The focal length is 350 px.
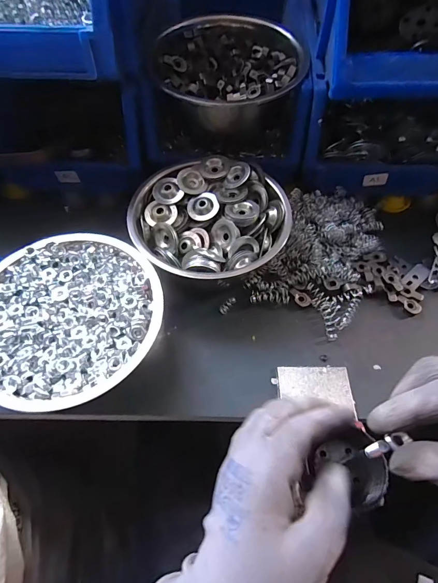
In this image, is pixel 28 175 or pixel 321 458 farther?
pixel 28 175

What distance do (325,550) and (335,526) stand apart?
1.3 centimetres

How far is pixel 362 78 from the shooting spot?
1.161 ft

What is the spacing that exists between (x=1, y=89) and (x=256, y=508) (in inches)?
18.80

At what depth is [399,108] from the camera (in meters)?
0.41

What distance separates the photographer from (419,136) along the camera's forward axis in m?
0.42

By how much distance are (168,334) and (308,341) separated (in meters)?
0.16

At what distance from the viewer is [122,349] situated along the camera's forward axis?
1.065 feet

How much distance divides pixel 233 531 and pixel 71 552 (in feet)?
1.68

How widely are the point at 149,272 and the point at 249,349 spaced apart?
0.14 m

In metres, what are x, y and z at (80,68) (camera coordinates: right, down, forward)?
(-0.135, -0.218, 0.341)

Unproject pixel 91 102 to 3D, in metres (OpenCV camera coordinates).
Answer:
(-0.163, -0.244, 0.448)

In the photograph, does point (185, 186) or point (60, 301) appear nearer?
point (60, 301)

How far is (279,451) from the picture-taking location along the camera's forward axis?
0.685 feet

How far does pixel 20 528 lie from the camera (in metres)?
0.46

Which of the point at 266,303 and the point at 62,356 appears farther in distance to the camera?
the point at 266,303

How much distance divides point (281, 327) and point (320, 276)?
8.3 centimetres

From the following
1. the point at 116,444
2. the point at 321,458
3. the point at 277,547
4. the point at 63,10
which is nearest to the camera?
the point at 277,547

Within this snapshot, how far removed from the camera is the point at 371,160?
0.45 meters

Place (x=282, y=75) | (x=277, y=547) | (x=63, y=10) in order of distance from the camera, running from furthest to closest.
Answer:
(x=282, y=75) → (x=63, y=10) → (x=277, y=547)

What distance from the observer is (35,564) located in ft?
1.55

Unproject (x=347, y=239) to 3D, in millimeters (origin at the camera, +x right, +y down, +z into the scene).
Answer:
(169, -69, 459)

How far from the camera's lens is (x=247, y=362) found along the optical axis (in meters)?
0.39
